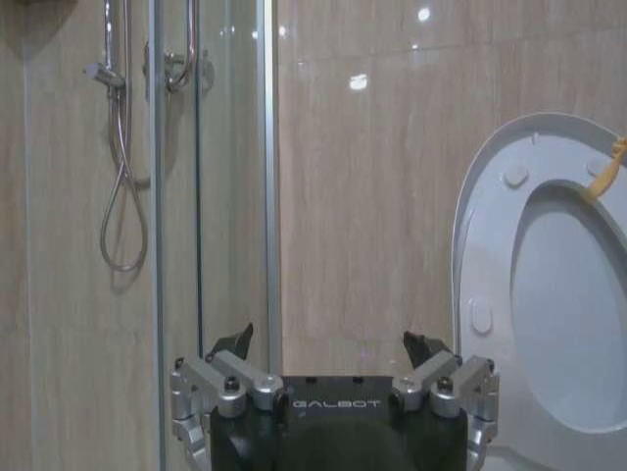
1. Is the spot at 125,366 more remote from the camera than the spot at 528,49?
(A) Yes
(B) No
A
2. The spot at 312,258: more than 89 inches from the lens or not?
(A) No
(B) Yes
A
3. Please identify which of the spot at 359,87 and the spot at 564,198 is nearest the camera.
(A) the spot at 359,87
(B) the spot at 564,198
B
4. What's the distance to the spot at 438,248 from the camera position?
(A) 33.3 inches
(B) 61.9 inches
A
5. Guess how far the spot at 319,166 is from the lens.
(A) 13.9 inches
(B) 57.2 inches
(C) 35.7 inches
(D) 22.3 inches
C
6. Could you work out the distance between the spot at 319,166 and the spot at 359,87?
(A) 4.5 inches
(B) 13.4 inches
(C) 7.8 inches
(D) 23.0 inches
C
